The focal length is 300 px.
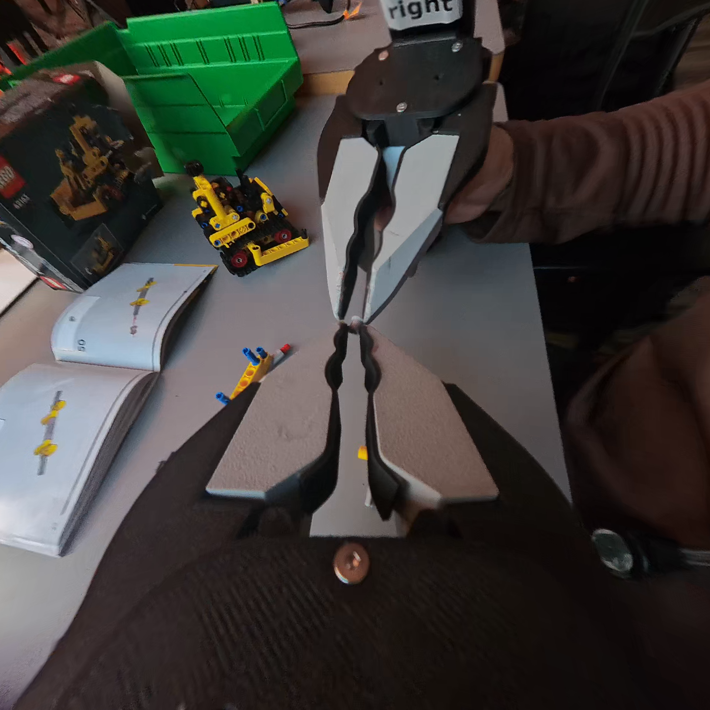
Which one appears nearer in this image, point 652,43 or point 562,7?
point 652,43

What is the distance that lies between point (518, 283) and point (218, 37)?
1.721ft

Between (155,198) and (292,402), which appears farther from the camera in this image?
(155,198)

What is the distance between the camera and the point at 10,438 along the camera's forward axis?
7.89 inches

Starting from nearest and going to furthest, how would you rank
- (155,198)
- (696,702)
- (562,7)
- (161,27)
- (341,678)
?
(341,678) → (696,702) → (155,198) → (161,27) → (562,7)

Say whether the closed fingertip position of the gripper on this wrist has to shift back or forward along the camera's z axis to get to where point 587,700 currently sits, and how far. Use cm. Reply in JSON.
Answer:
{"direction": "back", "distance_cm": 11.5}

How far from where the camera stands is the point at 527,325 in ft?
0.709

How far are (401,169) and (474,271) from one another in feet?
0.407

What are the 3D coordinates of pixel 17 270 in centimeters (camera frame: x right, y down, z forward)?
(-36.2, -9.1, 31.9)

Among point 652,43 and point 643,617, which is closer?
point 643,617

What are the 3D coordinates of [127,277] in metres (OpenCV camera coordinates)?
(-0.213, -0.072, 0.280)

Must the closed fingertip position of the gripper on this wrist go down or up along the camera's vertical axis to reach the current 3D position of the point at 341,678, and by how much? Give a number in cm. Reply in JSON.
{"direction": "down", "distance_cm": 5.7}

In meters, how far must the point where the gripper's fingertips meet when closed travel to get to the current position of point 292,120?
0.436

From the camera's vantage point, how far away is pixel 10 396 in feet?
0.699

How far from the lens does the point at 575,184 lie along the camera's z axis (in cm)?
24.3

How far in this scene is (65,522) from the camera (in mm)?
177

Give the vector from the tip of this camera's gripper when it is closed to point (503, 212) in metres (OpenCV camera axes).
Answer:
(0.120, -0.099, 0.087)

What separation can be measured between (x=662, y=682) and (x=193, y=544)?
0.753 ft

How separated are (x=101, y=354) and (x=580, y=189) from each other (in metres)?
0.412

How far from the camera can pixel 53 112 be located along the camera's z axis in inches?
9.00

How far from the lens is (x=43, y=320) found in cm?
27.9

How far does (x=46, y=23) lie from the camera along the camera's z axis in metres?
3.519

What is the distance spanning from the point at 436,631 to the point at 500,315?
8.52 inches

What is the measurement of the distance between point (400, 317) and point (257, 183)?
17.6cm

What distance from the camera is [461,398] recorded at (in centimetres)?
9.0

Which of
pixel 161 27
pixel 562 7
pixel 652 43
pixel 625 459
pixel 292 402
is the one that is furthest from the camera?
pixel 562 7

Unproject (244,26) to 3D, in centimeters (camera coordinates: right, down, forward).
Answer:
(-14.5, -43.4, 39.4)
